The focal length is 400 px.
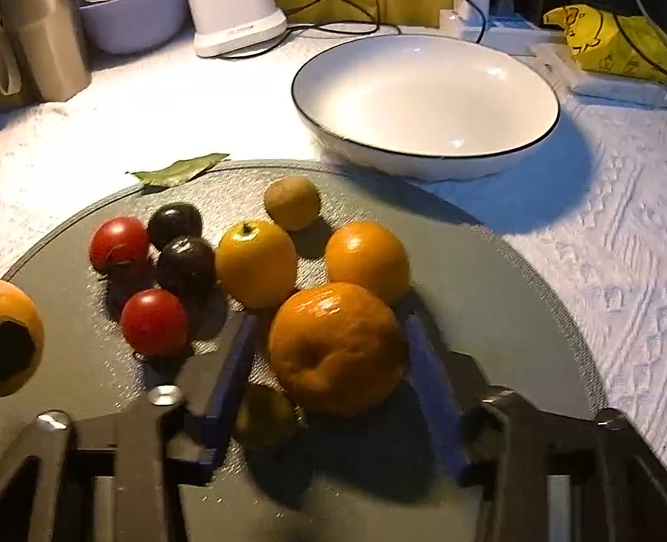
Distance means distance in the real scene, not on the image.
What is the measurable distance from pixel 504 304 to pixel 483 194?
0.072 m

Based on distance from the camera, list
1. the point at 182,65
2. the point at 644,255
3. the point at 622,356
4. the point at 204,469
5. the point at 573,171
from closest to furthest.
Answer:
the point at 204,469, the point at 622,356, the point at 644,255, the point at 573,171, the point at 182,65

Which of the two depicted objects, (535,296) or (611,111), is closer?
(535,296)

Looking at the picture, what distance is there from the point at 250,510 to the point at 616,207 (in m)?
0.236

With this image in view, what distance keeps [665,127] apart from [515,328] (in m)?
0.262

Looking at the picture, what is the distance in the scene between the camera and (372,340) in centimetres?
11.6

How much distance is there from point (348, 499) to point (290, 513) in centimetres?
2.0

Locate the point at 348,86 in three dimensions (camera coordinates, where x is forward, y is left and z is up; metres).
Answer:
(0.271, -0.011, 0.135)

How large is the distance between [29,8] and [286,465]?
418 mm

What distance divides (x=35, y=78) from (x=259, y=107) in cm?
26.3

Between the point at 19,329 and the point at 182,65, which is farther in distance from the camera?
the point at 182,65

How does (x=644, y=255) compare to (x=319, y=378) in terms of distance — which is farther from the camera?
(x=644, y=255)

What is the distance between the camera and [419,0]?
0.352 meters

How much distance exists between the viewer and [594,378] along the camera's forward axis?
5.21 inches

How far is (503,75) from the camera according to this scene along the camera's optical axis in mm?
255

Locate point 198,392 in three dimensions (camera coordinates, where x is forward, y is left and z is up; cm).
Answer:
(8.3, 3.0, -2.8)

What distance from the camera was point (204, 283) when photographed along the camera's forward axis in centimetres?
16.1

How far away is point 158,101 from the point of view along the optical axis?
29.8cm

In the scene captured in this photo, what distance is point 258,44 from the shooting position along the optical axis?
1.182ft

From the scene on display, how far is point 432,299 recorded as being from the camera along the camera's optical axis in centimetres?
16.5

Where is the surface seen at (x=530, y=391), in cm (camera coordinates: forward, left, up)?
(13.5, -7.4, -4.8)

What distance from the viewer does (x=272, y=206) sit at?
7.11 inches

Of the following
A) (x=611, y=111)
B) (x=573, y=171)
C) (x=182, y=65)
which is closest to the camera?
(x=573, y=171)
